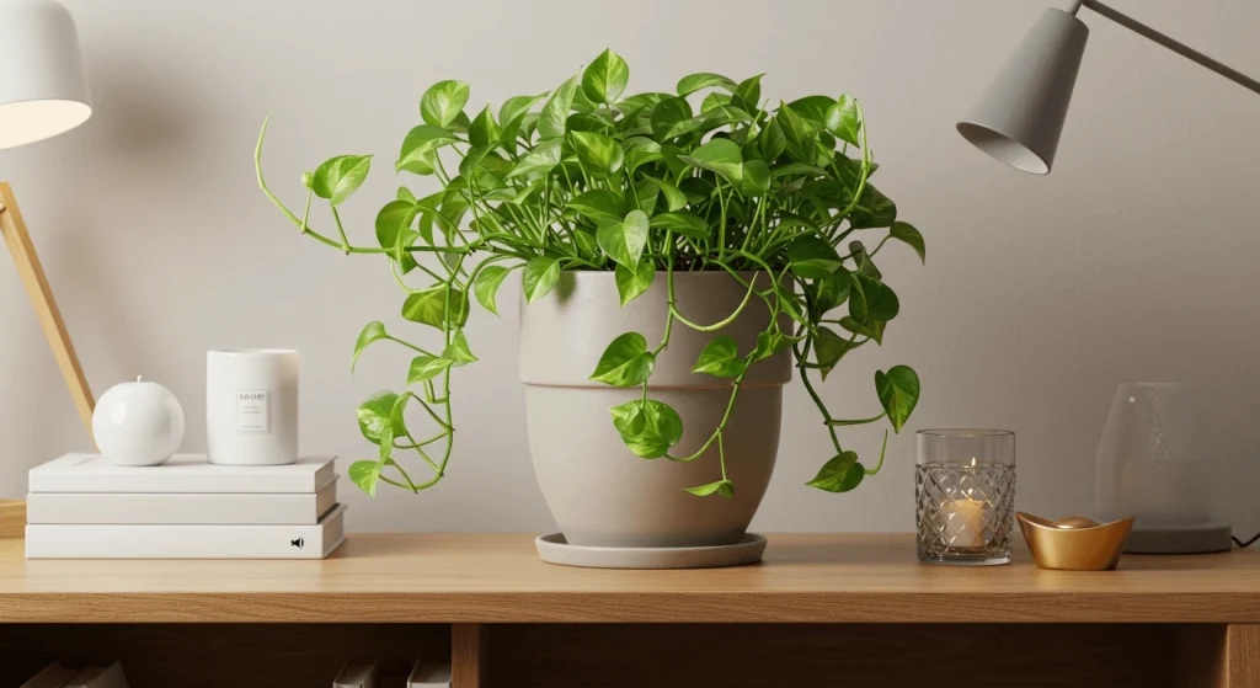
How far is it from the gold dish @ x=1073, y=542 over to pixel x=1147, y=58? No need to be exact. 0.5 meters
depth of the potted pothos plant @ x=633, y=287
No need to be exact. 1.4 meters
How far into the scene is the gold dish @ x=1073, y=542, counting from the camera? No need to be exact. 1.5 meters
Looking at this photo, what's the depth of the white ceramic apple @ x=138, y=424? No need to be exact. 1.6 meters
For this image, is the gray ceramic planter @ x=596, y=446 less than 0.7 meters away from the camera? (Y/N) N
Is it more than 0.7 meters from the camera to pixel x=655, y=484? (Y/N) Y
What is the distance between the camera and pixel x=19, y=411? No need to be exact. 1.8 meters
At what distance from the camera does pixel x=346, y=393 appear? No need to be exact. 1.8 meters
